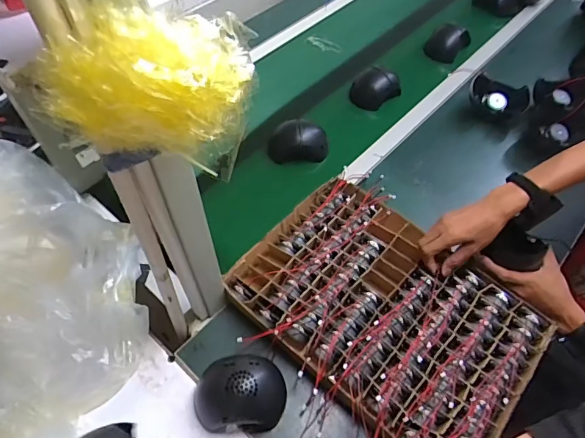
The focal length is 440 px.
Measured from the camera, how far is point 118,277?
0.702 metres

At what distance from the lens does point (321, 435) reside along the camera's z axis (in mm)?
642

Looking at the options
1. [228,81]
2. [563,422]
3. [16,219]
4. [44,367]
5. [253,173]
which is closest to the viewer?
[228,81]

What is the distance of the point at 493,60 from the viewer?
1.190 meters

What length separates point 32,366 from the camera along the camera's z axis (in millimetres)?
639

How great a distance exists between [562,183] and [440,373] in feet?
1.175

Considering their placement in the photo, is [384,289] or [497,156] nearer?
[384,289]

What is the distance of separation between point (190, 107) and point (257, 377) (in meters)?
0.450

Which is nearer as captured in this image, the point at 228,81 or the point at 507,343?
the point at 228,81

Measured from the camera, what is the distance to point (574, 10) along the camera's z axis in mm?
1368

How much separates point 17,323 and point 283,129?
1.935 ft

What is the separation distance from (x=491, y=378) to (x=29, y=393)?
26.20 inches

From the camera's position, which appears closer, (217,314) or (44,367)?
(44,367)

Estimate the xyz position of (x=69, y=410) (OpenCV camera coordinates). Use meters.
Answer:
(-0.314, 0.271, 0.629)

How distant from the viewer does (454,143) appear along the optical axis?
967 mm

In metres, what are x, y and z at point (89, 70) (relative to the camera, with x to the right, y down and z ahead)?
(-0.128, -0.094, 0.276)

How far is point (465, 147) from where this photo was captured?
3.168ft

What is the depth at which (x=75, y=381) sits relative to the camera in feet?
2.099

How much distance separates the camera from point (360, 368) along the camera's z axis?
25.68 inches

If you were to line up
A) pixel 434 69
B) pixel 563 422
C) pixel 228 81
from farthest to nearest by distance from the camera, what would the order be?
pixel 434 69
pixel 563 422
pixel 228 81

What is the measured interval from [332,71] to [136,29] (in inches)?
35.93

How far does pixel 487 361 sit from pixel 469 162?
0.452m

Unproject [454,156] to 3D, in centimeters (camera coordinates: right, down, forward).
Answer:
(35.3, -13.7, 94.8)
